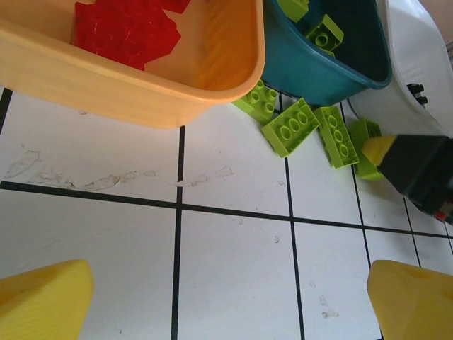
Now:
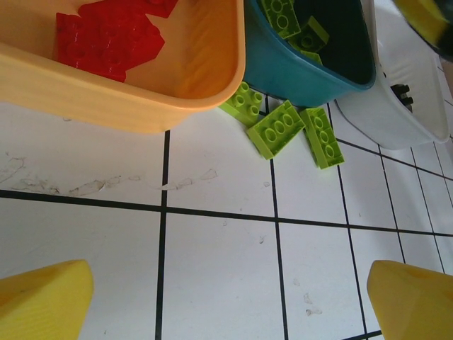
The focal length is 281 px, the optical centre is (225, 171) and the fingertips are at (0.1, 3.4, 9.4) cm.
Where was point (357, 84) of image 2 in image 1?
[373, 81]
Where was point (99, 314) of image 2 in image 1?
[114, 313]
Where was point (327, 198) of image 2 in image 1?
[341, 198]
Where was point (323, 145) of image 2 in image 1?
[337, 144]
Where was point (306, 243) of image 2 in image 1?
[321, 244]
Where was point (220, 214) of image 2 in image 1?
[236, 212]
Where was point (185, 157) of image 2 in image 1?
[200, 154]
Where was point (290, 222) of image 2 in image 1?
[305, 221]
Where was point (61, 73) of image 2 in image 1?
[82, 59]
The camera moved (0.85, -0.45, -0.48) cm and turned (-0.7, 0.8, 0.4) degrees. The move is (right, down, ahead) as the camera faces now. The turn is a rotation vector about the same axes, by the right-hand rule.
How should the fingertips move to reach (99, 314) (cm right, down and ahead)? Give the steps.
Same point in image 1: (114, 313)
Lens distortion: small
With the camera's turn undone = (114, 313) rotated by (0.7, -0.8, -0.4) degrees = (111, 310)
Disparity in x = 111 - 99 = 12 px
Pixels from centre = 111 - 225 = -114 px
Depth = (focal length * move right - pixels from centre * move ahead) / disparity = (281 * 0.85 - (-114) * (-0.48)) / 12 = (238.85 - 54.72) / 12 = 184.13 / 12 = 15.3 cm
Right of the camera = (x - centre x) * depth / focal length = (99 - 225) * 15.3 / 281 = -6.9 cm
Down from the camera = (y - centre y) * depth / focal length = (314 - 171) * 15.3 / 281 = 7.8 cm
From the fingertips = (right, down, depth) - fingertips = (-6.9, 7.8, 15.3) - (0.1, 3.4, 9.4) = (-7.0, 4.4, 5.9) cm
Between the fingers? no
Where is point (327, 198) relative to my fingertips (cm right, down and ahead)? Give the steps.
Same point in image 1: (341, 198)
Lens distortion: small
With the camera's turn undone = (341, 198) rotated by (0.7, -0.8, -0.4) degrees = (336, 194)
Disparity in x = 336 - 327 = 9 px, too small to triangulate
Depth by eye: about 28.2 cm
Right of the camera = (x - centre x) * depth / focal length = (327 - 225) * 28.2 / 281 = 10.2 cm
Down from the camera = (y - centre y) * depth / focal length = (198 - 171) * 28.2 / 281 = 2.7 cm
From the fingertips = (right, down, depth) - fingertips = (10.2, 2.7, 28.2) - (0.1, 3.4, 9.4) = (10.1, -0.7, 18.8) cm
Between the fingers? no
